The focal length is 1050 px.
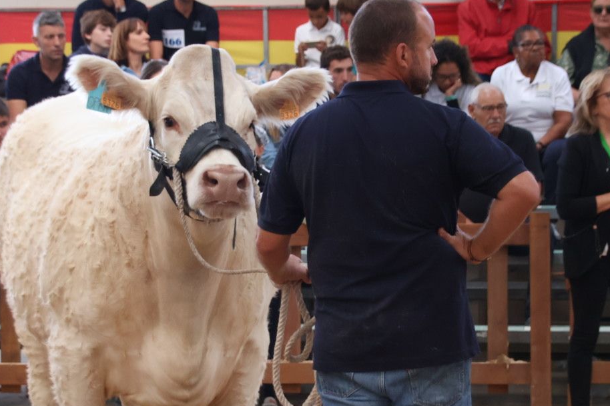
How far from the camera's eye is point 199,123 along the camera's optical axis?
12.2 feet

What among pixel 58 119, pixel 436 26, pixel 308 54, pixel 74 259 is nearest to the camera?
pixel 74 259

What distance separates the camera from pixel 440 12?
11.7 metres

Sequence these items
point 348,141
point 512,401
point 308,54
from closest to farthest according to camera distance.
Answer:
point 348,141
point 512,401
point 308,54

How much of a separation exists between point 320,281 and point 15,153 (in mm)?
2771

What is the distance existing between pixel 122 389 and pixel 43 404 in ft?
3.68

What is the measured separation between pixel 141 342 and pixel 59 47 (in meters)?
4.91

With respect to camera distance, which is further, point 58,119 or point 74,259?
point 58,119

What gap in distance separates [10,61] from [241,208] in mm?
9282

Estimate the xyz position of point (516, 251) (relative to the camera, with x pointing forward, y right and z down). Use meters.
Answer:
(7.57, 1.53, 0.35)

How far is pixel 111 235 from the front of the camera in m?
4.04

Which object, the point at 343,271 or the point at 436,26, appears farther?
the point at 436,26

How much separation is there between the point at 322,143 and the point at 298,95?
1.07m

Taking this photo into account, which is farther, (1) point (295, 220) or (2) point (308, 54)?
(2) point (308, 54)

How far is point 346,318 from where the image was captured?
3.00m

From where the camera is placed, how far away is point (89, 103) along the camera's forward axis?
416cm

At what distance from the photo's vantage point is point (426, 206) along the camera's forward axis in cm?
296

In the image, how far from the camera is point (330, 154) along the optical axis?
9.84 feet

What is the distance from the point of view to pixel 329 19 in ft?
35.0

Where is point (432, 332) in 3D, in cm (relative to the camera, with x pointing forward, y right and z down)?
(294, 36, 37)

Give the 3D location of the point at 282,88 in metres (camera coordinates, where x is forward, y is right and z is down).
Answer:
(3.99, -0.08, -0.43)

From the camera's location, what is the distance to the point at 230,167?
3462mm

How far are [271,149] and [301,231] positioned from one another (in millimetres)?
876
